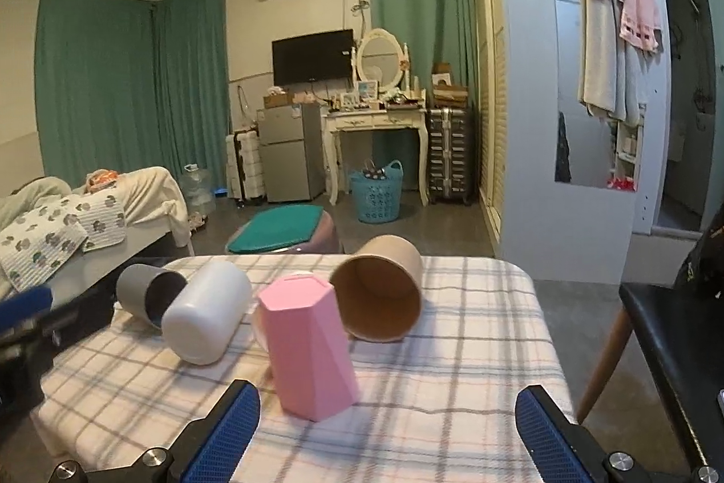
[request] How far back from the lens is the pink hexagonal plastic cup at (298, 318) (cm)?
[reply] Close to 21.5 centimeters.
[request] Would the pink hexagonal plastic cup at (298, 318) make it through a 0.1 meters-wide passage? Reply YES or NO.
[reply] YES
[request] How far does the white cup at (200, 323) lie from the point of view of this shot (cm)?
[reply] It's 27.8 centimeters away.
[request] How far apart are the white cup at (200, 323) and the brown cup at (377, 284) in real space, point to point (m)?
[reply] Close to 0.194 meters.
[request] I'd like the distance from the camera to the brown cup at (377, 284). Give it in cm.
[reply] Its depth is about 39.0 centimeters.
